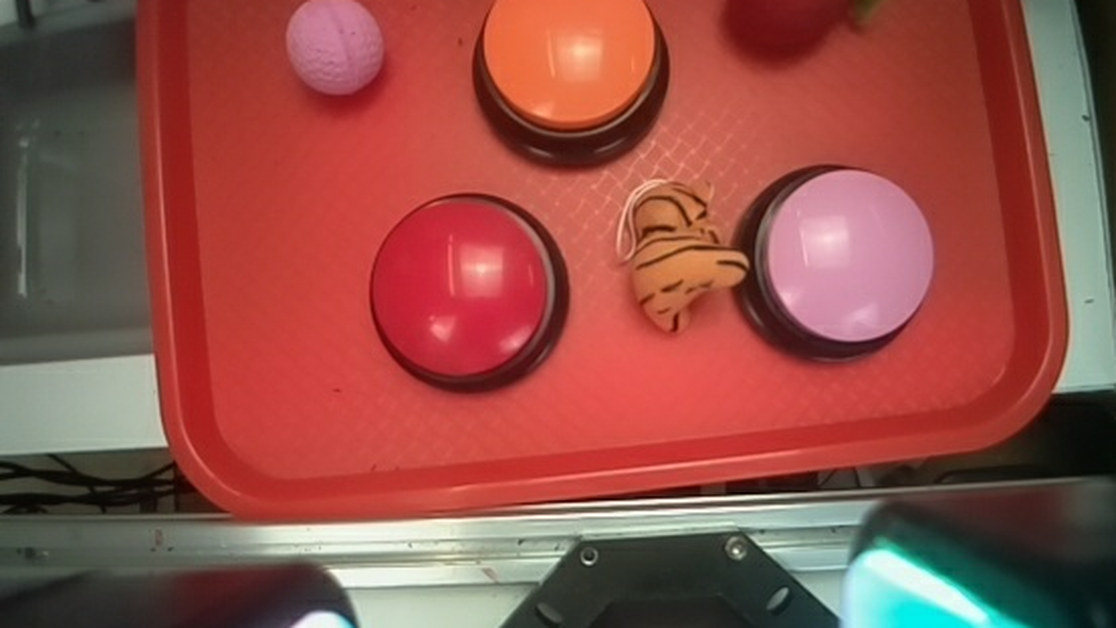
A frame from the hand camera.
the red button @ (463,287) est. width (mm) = 85
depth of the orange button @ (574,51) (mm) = 279
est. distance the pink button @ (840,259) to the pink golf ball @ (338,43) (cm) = 23.5
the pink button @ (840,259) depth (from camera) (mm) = 280
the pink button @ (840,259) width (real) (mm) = 73
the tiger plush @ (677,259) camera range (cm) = 27.0
